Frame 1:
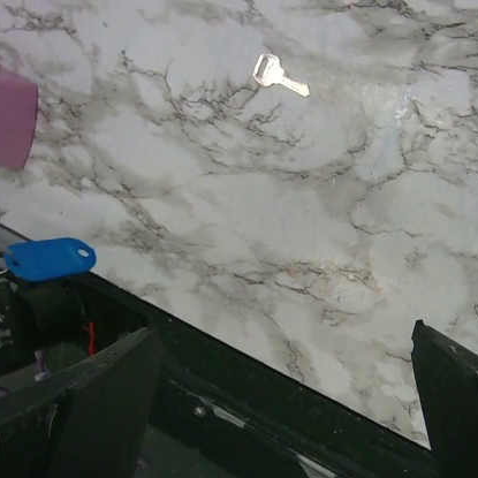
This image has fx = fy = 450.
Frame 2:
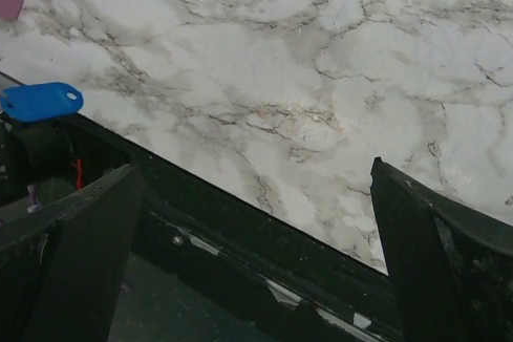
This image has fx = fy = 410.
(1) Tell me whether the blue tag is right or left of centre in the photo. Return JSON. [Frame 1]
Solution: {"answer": "left"}
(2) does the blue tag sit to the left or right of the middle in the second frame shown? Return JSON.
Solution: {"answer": "left"}
